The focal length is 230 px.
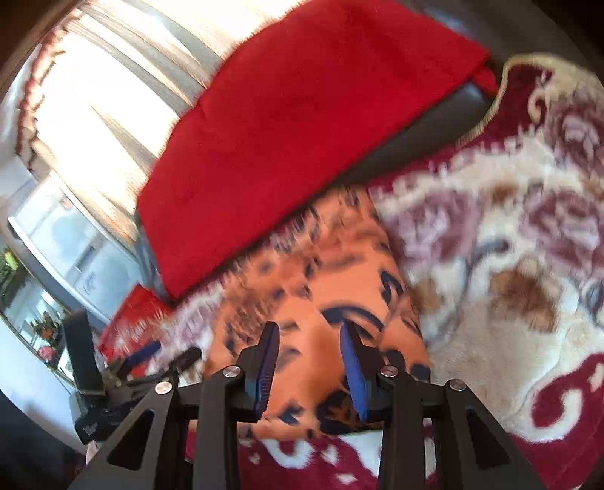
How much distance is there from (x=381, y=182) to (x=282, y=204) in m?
0.231

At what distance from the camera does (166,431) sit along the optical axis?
0.046m

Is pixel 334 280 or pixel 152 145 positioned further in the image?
pixel 152 145

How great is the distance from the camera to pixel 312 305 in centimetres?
17.3

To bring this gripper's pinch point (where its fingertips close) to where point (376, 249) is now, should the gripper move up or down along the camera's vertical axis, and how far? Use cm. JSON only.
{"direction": "up", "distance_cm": 4.8}

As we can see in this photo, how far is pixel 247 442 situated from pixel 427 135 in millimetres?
531

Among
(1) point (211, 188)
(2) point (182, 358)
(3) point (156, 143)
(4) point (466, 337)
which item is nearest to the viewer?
(4) point (466, 337)

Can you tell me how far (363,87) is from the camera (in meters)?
0.347

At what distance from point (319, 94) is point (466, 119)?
1.004ft

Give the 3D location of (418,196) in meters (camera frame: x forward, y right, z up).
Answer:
(0.271, 0.152, 0.091)

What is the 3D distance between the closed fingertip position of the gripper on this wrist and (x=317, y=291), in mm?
55

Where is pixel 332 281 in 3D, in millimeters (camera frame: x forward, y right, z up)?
(179, 22, -14)

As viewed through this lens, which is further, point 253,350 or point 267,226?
point 267,226

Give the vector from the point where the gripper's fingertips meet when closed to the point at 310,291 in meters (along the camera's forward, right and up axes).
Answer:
(0.057, 0.004, 0.014)

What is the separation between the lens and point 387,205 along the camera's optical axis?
303mm

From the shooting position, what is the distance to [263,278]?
0.256 meters

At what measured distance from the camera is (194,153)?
0.602m

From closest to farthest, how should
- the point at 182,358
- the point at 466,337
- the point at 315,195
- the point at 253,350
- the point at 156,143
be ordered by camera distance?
the point at 253,350
the point at 466,337
the point at 182,358
the point at 315,195
the point at 156,143

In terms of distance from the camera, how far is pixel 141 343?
0.618 metres

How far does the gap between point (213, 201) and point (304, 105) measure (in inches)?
14.29

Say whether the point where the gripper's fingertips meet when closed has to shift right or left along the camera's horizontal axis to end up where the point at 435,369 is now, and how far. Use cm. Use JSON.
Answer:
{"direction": "right", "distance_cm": 9.1}

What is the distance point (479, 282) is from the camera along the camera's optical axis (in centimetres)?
14.6

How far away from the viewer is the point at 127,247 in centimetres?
122.6

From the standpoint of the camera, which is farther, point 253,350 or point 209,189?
point 209,189

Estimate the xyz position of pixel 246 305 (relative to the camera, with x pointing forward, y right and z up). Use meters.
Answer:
(0.236, -0.062, -0.043)

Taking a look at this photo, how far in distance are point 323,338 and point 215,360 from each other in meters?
0.129

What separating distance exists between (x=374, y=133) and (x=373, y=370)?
0.421 meters
